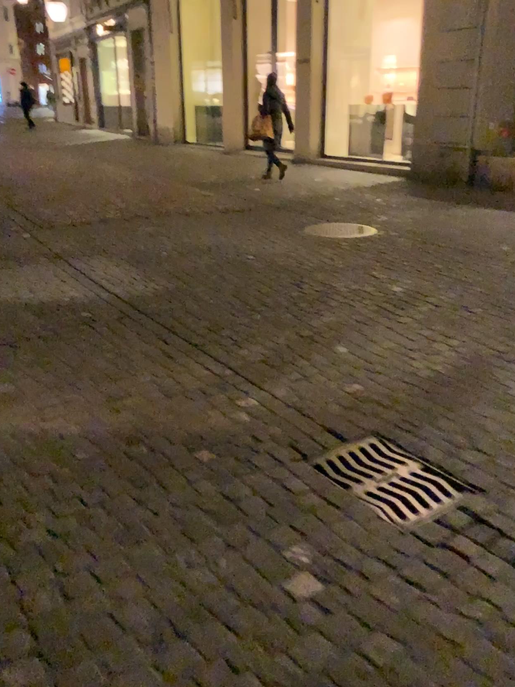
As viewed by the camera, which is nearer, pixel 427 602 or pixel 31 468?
pixel 427 602

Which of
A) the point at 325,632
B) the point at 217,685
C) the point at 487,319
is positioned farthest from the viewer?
the point at 487,319

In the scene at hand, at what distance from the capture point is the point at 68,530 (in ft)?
6.68

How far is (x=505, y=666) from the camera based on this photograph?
1573mm

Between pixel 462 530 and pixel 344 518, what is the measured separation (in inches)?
14.5

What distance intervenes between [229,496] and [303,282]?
2.54 meters

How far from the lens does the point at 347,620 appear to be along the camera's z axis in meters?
1.72

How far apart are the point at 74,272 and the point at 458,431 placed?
3182 mm

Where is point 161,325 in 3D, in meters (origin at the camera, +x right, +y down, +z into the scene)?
(-0.56, -0.10, 3.82)

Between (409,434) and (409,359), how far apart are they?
2.44 ft

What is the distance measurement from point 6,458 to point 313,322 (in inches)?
78.0

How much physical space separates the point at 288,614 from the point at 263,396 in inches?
52.5

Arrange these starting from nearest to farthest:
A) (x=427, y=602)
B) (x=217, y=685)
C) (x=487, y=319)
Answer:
(x=217, y=685), (x=427, y=602), (x=487, y=319)

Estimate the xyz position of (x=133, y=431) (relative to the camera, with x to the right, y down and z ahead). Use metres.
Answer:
(-0.50, 0.35, 2.65)

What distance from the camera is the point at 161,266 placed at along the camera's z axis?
4964 mm

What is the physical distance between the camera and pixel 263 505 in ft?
7.20

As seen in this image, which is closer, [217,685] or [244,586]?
[217,685]

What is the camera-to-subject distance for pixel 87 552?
1943mm

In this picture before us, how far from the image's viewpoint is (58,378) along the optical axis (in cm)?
311

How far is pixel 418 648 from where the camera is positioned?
1628mm

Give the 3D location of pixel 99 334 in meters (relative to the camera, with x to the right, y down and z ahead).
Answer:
(-0.89, -0.05, 3.66)

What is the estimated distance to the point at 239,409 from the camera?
2.86 m

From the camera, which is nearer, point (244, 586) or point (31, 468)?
point (244, 586)
